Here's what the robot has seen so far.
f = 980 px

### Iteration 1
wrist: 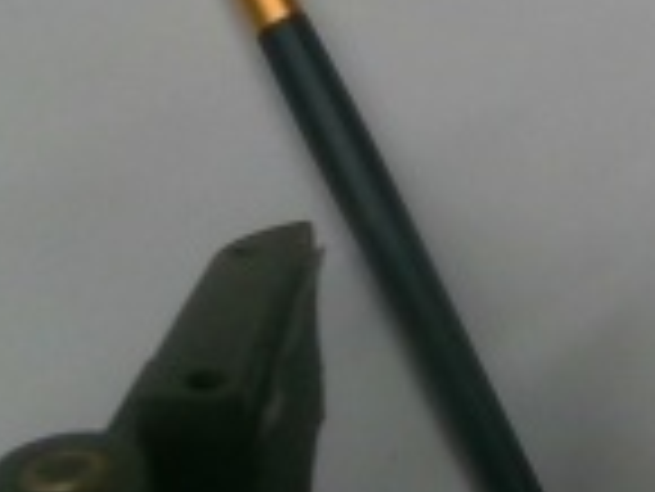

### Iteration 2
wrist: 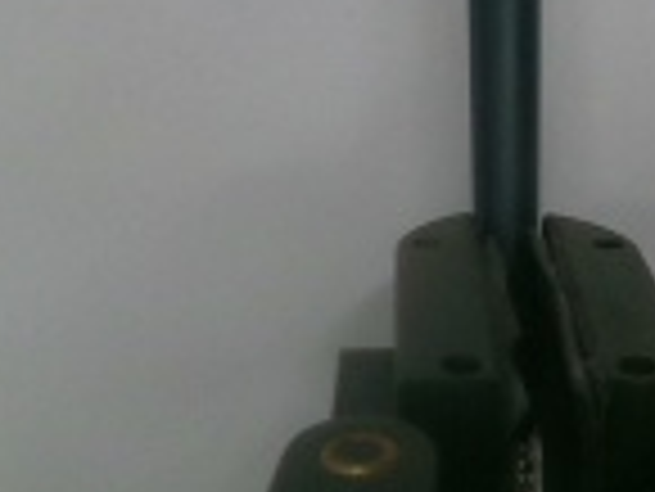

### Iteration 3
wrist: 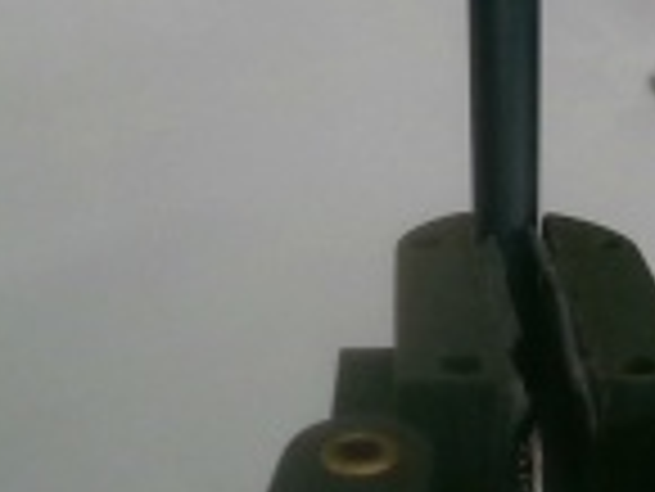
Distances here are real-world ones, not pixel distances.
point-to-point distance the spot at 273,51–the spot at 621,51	12cm
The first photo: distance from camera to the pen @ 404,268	13cm
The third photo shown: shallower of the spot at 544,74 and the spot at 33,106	the spot at 33,106
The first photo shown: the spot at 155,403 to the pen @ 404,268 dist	6cm
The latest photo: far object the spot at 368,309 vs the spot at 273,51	the spot at 273,51
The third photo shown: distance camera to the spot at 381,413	8cm
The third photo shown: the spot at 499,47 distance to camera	9cm
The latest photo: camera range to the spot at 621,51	31cm
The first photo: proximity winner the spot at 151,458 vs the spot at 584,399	the spot at 151,458
